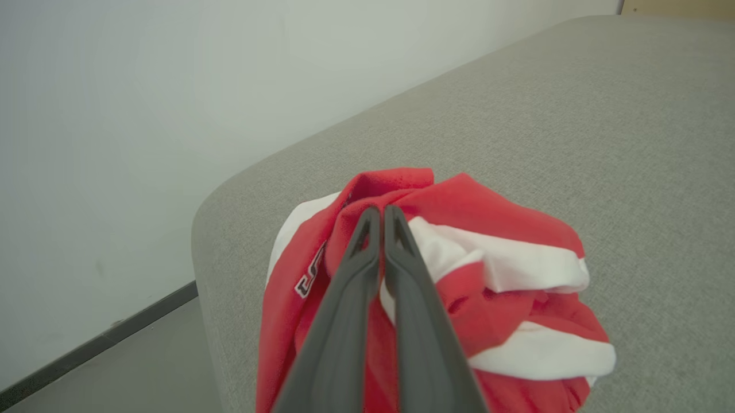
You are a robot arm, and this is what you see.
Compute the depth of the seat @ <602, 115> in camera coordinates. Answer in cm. ~30.3 cm
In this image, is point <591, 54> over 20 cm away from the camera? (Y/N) Y
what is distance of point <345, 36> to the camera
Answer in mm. ~557 mm
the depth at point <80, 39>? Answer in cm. ~38.1 cm
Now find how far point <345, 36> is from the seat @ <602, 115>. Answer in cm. ~47.0 cm
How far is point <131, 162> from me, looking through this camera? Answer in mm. ~496 mm
